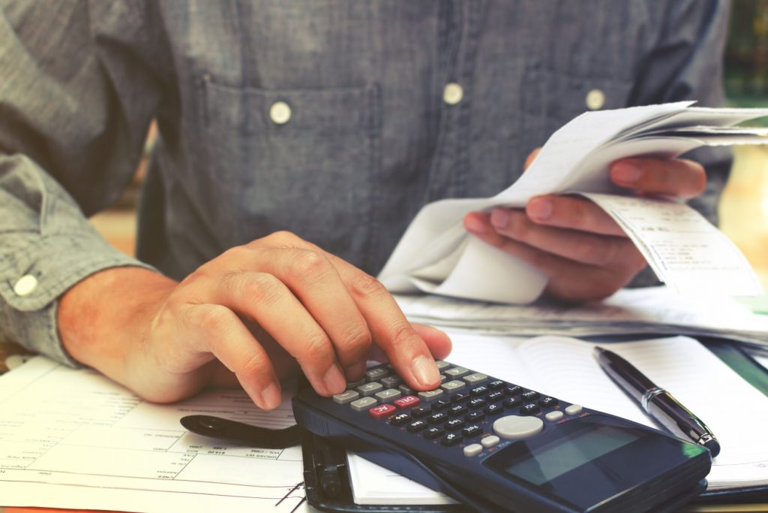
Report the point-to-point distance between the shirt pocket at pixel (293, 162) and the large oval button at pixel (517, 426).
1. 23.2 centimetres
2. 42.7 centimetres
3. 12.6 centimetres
2.
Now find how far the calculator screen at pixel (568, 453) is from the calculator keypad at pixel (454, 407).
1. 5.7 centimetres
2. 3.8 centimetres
1.
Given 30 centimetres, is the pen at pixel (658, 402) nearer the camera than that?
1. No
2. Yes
1.
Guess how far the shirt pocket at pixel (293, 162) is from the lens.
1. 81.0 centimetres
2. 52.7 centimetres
1.
